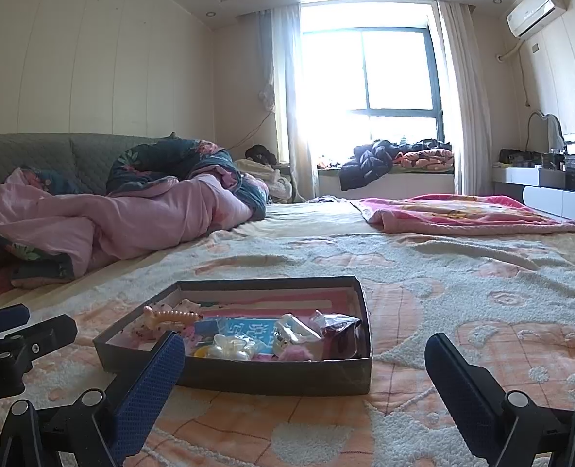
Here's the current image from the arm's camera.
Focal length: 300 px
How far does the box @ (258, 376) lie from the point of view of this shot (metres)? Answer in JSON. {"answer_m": 0.237}
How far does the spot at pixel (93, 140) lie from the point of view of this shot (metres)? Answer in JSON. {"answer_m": 1.440}
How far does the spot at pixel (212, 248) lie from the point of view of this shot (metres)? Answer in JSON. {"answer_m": 0.879}
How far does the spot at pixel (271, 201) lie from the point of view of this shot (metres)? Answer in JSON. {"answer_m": 2.420}
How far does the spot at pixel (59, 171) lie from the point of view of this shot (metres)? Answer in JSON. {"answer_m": 1.124}
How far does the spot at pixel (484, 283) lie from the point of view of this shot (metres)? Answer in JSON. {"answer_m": 0.426}
